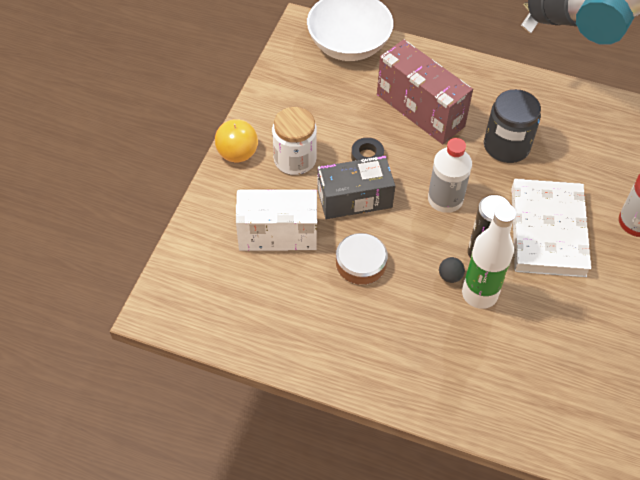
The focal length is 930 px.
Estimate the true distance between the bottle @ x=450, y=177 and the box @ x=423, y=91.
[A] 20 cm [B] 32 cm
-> [A] 20 cm
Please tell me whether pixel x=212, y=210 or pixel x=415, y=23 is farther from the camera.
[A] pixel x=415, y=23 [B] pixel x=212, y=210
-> [A] pixel x=415, y=23
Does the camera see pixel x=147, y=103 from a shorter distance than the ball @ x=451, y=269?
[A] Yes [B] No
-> [B] No
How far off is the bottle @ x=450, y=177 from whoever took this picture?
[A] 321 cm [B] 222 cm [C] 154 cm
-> [C] 154 cm
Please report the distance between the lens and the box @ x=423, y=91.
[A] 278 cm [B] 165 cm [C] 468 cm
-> [B] 165 cm
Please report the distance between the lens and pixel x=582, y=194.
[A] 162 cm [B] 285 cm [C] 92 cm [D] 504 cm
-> [A] 162 cm
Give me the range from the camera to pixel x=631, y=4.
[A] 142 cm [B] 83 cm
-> [A] 142 cm
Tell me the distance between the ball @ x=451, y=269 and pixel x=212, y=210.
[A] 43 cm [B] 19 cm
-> [A] 43 cm
